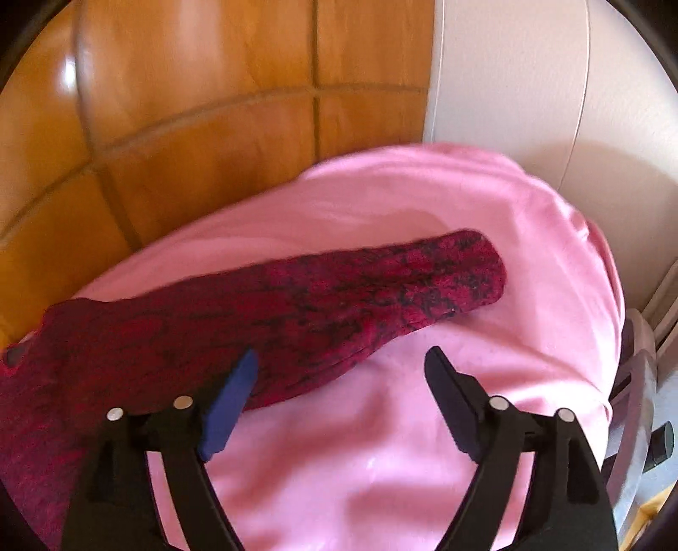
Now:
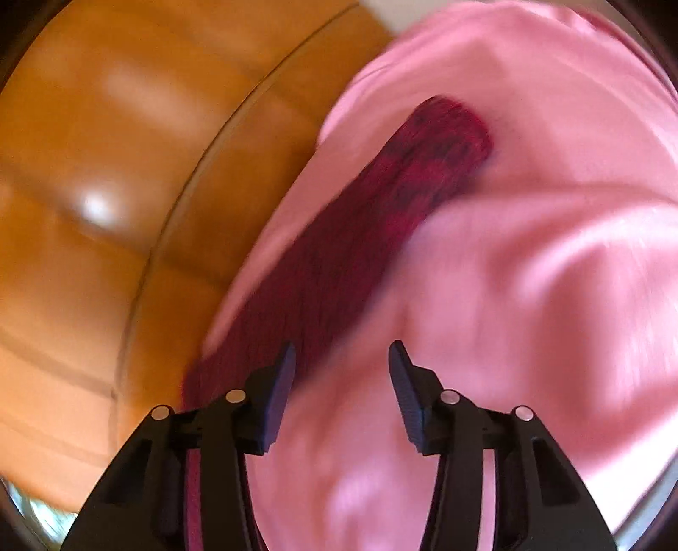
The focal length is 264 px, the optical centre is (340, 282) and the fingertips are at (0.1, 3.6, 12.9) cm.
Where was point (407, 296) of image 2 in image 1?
[386, 382]
